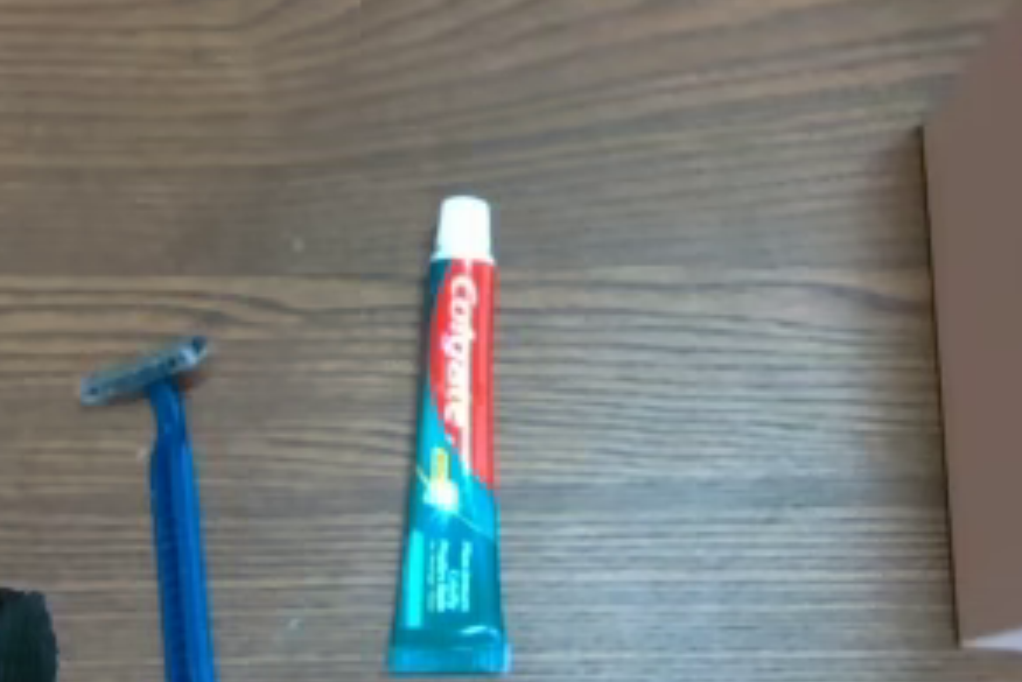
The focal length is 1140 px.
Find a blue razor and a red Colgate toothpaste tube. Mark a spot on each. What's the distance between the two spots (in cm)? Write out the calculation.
Blue razor: at (152, 375), depth ≈ 34.8 cm
Red Colgate toothpaste tube: at (449, 634), depth ≈ 32.5 cm
Difference across the image ≈ 11.8 cm
Depth difference = 34.8 - 32.5 = 2.3 cm
Total distance = √(difference across the image² + depth difference²) = √(11.8² + 2.3²) = 12.0 cm
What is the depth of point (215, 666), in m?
0.323
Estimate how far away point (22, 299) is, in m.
0.361
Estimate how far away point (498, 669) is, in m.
0.325
